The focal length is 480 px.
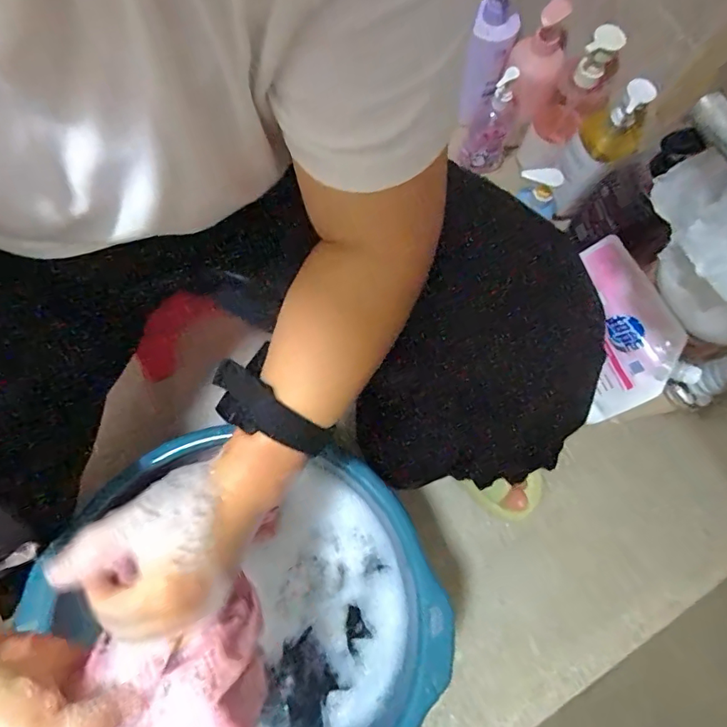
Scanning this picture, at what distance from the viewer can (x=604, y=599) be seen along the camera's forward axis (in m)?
0.682

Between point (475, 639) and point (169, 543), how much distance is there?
0.548m

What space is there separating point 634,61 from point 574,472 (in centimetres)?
57.9

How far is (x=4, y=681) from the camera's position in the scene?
0.273 meters

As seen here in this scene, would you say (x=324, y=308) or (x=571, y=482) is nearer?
(x=324, y=308)

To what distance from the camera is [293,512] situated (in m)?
0.546

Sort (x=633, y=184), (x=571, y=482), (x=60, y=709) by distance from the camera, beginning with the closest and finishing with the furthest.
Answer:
(x=60, y=709)
(x=633, y=184)
(x=571, y=482)

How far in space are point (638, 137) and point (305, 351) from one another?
600mm

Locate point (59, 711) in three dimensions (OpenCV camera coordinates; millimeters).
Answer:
(-171, 196, 271)

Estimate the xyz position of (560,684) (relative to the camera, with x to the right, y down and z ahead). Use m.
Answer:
(0.263, 0.427, 0.639)

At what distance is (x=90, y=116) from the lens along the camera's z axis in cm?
21.3

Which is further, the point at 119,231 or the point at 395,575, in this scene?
the point at 395,575

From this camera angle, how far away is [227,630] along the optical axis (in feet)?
1.098

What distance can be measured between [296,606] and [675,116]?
71.3cm

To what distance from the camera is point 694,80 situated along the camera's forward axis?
0.536 metres

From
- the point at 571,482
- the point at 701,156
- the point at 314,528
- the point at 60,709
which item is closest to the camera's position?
the point at 60,709

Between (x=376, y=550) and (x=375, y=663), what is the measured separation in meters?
0.108

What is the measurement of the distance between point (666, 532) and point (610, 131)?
575mm

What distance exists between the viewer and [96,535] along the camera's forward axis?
0.918 feet

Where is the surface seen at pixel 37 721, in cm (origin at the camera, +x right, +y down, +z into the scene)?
(-18.1, 19.8, 26.6)

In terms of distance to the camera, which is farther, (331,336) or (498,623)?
(498,623)

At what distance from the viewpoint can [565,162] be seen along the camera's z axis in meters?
0.758

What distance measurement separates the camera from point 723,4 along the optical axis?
49.1 centimetres
